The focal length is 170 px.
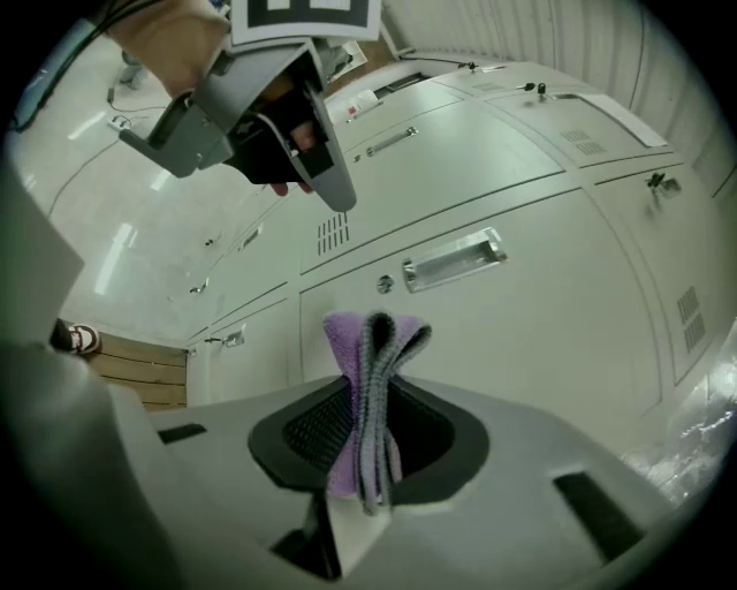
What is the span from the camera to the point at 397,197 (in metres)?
0.23

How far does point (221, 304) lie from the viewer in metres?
0.42

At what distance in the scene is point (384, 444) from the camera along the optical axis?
7.9 cm

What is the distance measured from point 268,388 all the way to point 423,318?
0.27 m

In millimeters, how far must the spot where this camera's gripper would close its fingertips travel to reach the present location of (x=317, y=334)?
133

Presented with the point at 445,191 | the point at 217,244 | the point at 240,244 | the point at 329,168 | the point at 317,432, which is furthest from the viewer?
the point at 217,244

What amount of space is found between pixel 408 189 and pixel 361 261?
0.406 ft

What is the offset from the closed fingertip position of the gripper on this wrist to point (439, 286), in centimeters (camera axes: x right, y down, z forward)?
(7.7, -5.7, 6.3)

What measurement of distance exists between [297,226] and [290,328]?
0.673 feet

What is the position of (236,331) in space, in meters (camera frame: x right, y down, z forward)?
(-0.305, 0.094, 0.333)

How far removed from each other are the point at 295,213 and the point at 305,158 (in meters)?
0.30

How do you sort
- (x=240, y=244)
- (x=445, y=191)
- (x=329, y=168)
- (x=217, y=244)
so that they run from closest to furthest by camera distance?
(x=329, y=168) < (x=445, y=191) < (x=240, y=244) < (x=217, y=244)

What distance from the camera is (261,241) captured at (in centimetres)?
39.0

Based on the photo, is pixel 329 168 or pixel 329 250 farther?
pixel 329 250

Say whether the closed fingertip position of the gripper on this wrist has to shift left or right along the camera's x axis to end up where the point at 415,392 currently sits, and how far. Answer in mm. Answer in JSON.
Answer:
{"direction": "right", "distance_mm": 29}

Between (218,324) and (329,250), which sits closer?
(329,250)

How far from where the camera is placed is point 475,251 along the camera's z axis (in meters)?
0.16

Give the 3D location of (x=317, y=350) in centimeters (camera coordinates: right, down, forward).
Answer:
(-7.0, 8.0, 21.6)

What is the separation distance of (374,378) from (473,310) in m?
0.11

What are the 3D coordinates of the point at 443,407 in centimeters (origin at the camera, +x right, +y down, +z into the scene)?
(3.0, 4.8, 6.1)

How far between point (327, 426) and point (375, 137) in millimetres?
467

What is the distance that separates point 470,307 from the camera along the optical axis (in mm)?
150

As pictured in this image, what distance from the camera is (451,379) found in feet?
0.46

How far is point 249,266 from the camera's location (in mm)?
385

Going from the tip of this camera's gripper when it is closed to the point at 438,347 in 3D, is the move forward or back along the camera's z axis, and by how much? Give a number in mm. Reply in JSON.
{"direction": "forward", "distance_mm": 47}

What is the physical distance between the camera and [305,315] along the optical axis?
0.24 metres
